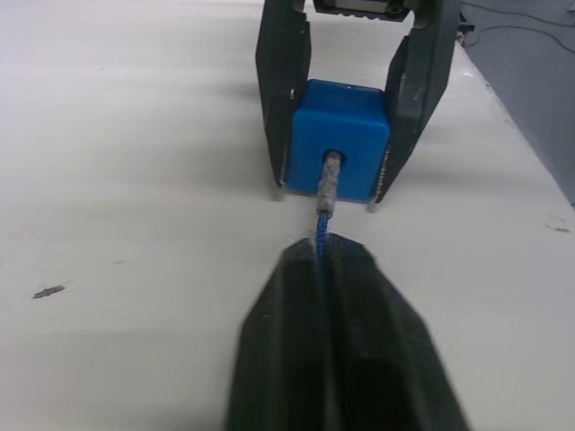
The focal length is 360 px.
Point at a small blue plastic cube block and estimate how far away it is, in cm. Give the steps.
Pixel: (339, 139)
Edges: (292, 133), (385, 148)
Size in pixels = √((385 - 292)² + (148 - 133)²) = 94 px
True size ≈ 2.9 cm
Depth = focal length · true size / size in pixels = 360 · 2.9 / 94 = 11.1 cm
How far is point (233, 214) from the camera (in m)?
0.12
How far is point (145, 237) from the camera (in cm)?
10.9
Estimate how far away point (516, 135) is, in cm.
15.5
